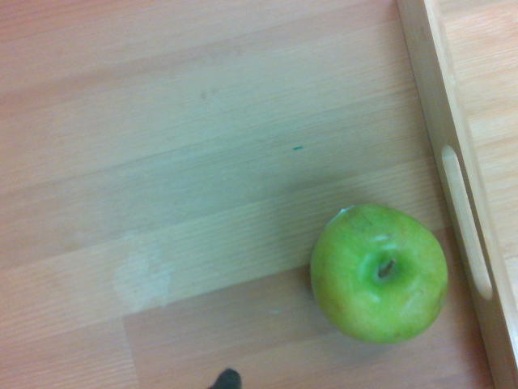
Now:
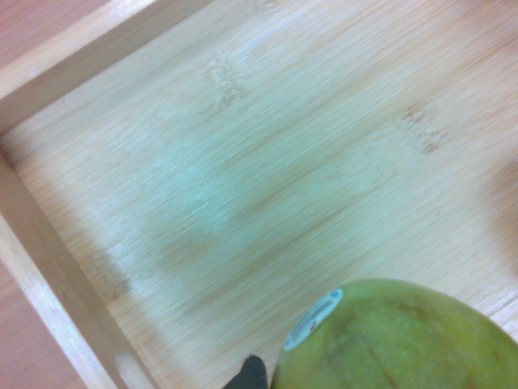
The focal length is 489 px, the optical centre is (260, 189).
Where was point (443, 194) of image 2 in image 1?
out of view
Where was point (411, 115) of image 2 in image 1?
out of view
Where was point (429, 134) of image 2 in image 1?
out of view
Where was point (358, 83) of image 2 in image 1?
out of view
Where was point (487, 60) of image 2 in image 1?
out of view
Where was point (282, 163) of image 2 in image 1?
out of view
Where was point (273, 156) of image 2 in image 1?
out of view
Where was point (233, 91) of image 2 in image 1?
out of view
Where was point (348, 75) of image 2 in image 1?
out of view
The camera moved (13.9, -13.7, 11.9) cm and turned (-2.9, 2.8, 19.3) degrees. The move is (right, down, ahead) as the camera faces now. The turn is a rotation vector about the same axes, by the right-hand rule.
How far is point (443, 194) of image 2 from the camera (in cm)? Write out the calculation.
Match in image 1: out of view, so can't triangulate
Estimated depth ≈ 18.8 cm
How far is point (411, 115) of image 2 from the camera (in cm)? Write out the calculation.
Match in image 1: out of view, so can't triangulate
Estimated depth ≈ 18.8 cm
